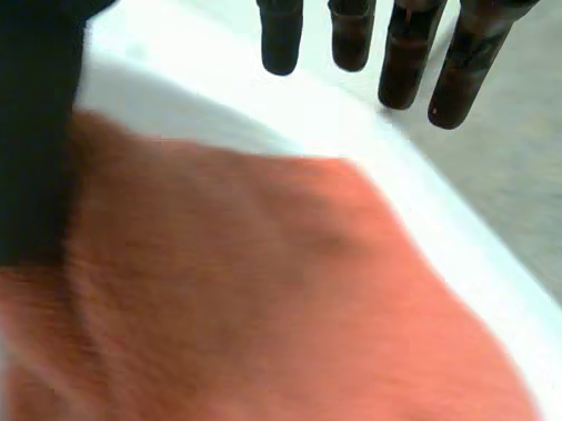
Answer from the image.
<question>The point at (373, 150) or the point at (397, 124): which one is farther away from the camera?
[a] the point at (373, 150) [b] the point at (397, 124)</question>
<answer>[b] the point at (397, 124)</answer>
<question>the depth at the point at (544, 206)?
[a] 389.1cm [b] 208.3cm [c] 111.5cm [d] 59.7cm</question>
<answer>[d] 59.7cm</answer>
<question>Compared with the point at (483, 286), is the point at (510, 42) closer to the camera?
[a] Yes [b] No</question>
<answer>[b] No</answer>
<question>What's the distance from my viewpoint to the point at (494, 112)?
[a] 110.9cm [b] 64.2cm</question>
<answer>[b] 64.2cm</answer>
